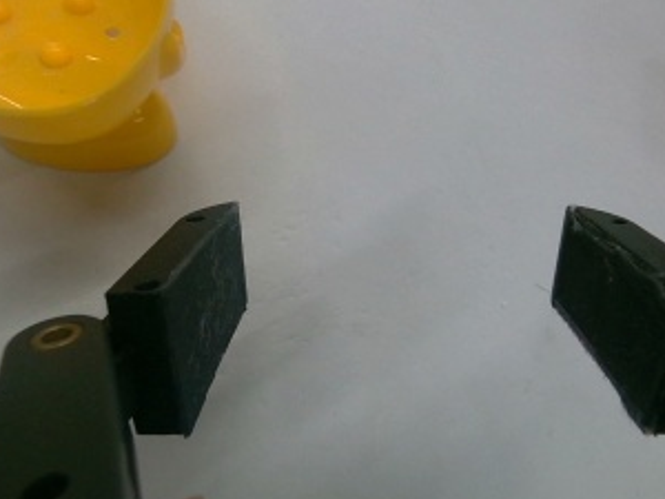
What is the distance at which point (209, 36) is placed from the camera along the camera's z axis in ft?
0.604

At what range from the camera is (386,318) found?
0.149 meters

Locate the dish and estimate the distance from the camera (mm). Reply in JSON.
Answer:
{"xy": [56, 58], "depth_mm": 139}

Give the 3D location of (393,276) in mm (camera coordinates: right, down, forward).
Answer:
(20, 9, 156)

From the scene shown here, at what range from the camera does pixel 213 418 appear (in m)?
0.128

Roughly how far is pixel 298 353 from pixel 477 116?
0.408 ft

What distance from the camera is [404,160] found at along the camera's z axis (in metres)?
0.178

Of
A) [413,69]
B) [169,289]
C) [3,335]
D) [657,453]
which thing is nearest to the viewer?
[169,289]

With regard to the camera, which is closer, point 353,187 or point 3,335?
point 3,335

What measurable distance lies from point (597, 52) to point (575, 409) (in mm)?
185

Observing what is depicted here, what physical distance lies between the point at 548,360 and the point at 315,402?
79 mm

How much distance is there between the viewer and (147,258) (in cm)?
8.5

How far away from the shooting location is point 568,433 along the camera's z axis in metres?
0.144

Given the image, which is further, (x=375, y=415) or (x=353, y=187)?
(x=353, y=187)

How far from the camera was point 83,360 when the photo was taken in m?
0.069

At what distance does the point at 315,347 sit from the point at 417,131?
95 millimetres

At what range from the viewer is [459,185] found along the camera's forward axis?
17.8cm

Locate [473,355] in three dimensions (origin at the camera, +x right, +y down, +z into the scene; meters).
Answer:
(0.045, 0.034, 0.149)
